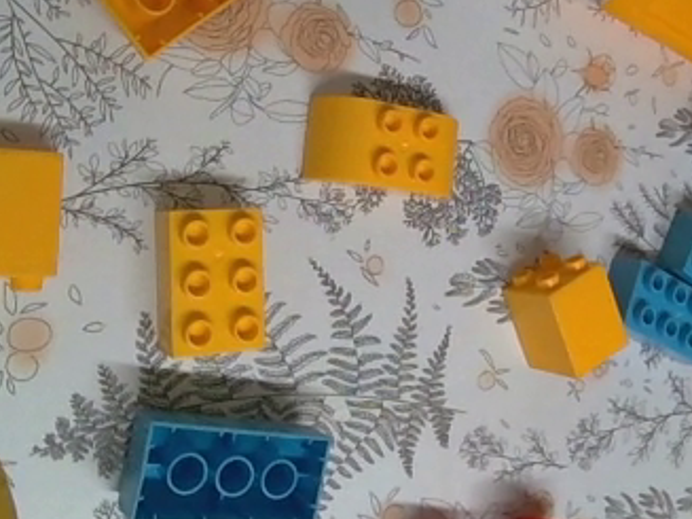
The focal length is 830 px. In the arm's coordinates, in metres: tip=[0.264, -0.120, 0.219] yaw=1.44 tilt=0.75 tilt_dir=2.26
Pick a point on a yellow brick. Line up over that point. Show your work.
Yellow brick: pixel (212, 297)
Where the gripper would land: (81, 330)
Offset right in the picture ≈ 0.038 m
Offset up in the picture ≈ 0.010 m
Picture right, in the arm's axes = (cos(yaw), sin(yaw)) = (cos(1.44), sin(1.44)) = (0.130, 0.991)
Picture up, in the arm's axes = (-sin(yaw), cos(yaw)) = (-0.991, 0.130)
Move = offset right * picture right + offset up * picture up = 0.038 * (0.130, 0.991) + 0.010 * (-0.991, 0.130) = (-0.005, 0.039) m
New position = tip + move = (0.264, -0.120) + (-0.005, 0.039) = (0.259, -0.081) m
Distance to move = sqrt((-0.005)^2 + 0.039^2) = 0.039 m
Lined up before moving (within 0.02 m)? 0.039 >= 0.02, so no
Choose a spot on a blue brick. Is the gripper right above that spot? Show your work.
Blue brick: pixel (197, 469)
Where the gripper would land: (81, 330)
Offset right in the picture ≈ 0.033 m
Offset up in the picture ≈ -0.045 m
Picture right, in the arm's axes = (cos(yaw), sin(yaw)) = (cos(1.44), sin(1.44)) = (0.130, 0.991)
Picture up, in the arm's axes = (-sin(yaw), cos(yaw)) = (-0.991, 0.130)
Move = offset right * picture right + offset up * picture up = 0.033 * (0.130, 0.991) + (-0.045) * (-0.991, 0.130) = (0.049, 0.027) m
New position = tip + move = (0.264, -0.120) + (0.049, 0.027) = (0.313, -0.093) m
Distance to move = sqrt(0.049^2 + 0.027^2) = 0.056 m
Lined up (within 0.02 m)? 0.056 >= 0.02, so no
